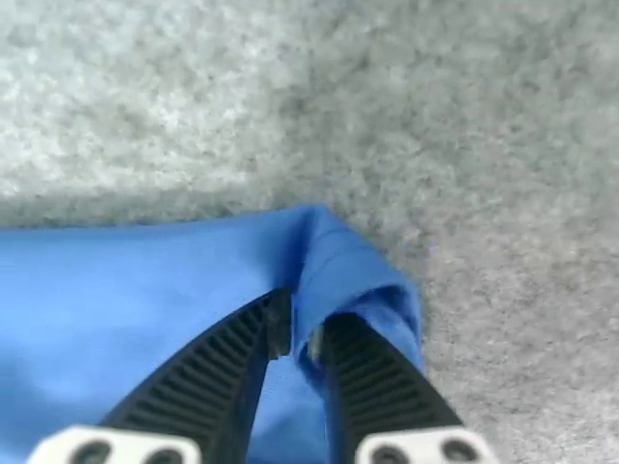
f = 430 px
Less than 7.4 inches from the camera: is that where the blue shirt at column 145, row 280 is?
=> yes
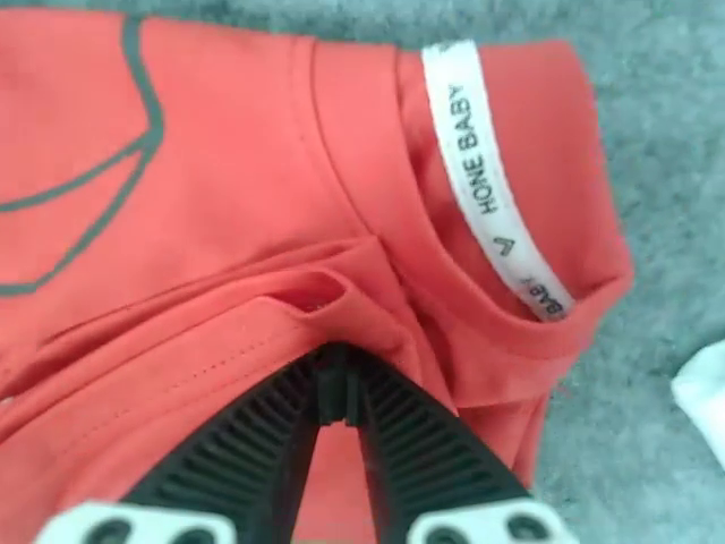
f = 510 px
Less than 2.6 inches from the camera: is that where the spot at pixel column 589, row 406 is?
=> no
